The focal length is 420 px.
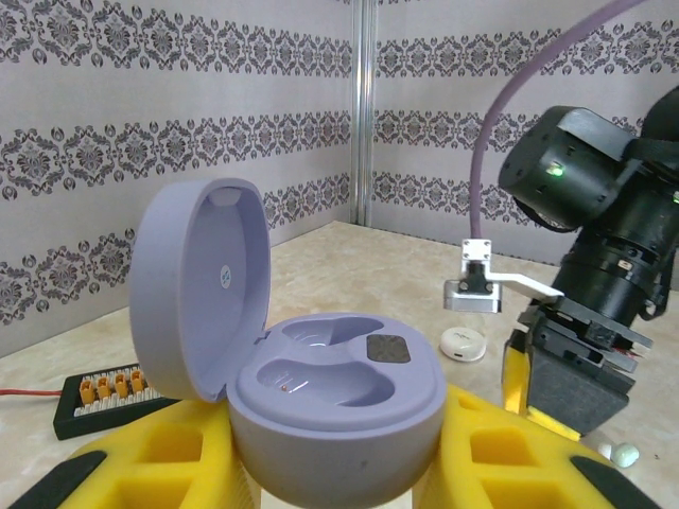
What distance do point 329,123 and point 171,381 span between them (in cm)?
84.1

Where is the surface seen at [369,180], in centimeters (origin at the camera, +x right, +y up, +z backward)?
(8.6, 17.8, -96.2)

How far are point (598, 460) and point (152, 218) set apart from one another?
81mm

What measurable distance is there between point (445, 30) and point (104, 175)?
64.3cm

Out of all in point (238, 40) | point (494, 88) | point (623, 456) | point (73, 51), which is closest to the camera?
point (623, 456)

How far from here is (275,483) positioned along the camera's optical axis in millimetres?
73

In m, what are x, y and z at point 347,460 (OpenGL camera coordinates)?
(0.002, -0.033, -0.067)

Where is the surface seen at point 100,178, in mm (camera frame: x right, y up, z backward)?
(-285, 97, -509)

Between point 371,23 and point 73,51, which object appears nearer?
point 73,51

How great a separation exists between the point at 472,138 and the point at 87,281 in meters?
0.690

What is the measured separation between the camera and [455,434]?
7.3cm

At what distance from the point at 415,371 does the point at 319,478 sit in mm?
26

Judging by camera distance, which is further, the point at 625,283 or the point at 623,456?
the point at 623,456

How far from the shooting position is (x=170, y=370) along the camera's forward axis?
0.066 m

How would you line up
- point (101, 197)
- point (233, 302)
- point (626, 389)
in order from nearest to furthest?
point (233, 302) < point (626, 389) < point (101, 197)

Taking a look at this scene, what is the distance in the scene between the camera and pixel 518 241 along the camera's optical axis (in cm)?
81.2

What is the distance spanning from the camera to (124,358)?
0.456m

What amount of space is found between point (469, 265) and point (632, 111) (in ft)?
1.839

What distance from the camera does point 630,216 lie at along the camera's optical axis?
0.918 ft

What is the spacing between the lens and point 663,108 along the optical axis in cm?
28.8

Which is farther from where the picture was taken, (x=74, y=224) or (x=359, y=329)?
(x=74, y=224)

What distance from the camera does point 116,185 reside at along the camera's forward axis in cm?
52.6

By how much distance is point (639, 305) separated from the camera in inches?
11.02
